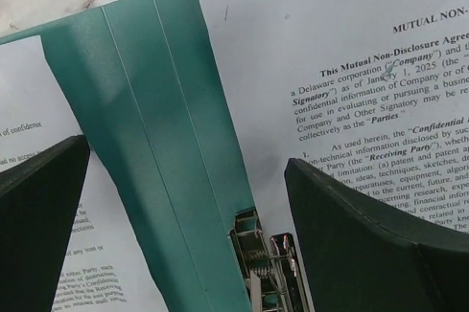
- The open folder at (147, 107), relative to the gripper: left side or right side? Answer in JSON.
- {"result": "left"}
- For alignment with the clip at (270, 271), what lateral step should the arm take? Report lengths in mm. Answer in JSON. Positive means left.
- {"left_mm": -43}
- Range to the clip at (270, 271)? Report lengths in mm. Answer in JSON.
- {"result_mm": 181}
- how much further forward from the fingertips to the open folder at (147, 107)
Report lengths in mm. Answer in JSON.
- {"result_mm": 27}
